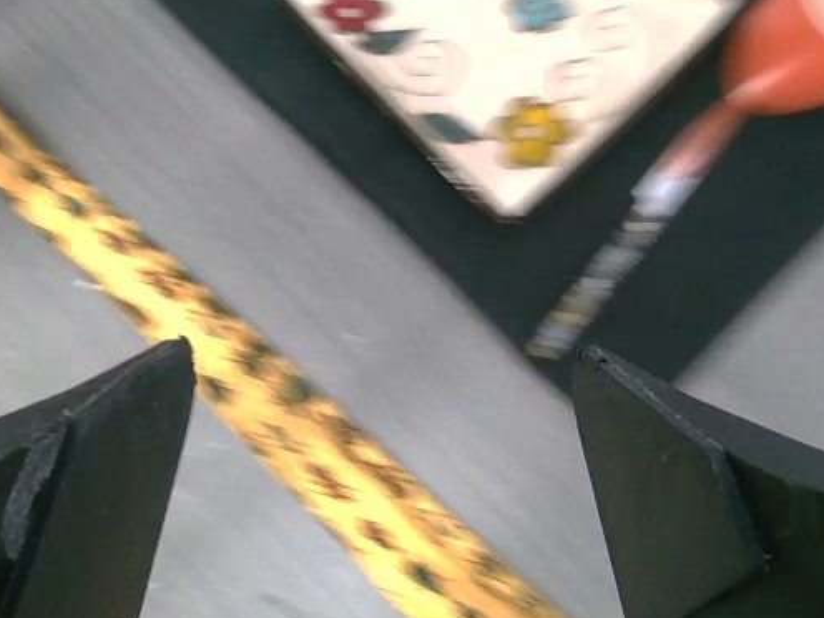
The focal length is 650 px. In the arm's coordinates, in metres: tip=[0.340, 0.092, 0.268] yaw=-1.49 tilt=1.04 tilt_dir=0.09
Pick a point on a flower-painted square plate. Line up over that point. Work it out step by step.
Flower-painted square plate: pixel (514, 17)
Spot straight below the gripper: (393, 377)
Offset right in the picture: about 0.077 m
Offset up in the picture: about 0.227 m
Picture right, in the arm's axes = (cos(yaw), sin(yaw)) = (cos(-1.49), sin(-1.49)) = (0.081, -0.997)
Picture up, in the arm's axes = (-sin(yaw), cos(yaw)) = (0.997, 0.081)
Move = offset right * picture right + offset up * picture up = 0.077 * (0.081, -0.997) + 0.227 * (0.997, 0.081) = (0.233, -0.058) m
New position = tip + move = (0.340, 0.092) + (0.233, -0.058) = (0.573, 0.034) m
Distance to move = sqrt(0.233^2 + (-0.058)^2) = 0.240 m
Lined up already (within 0.02 m)? 0.240 >= 0.02, so no
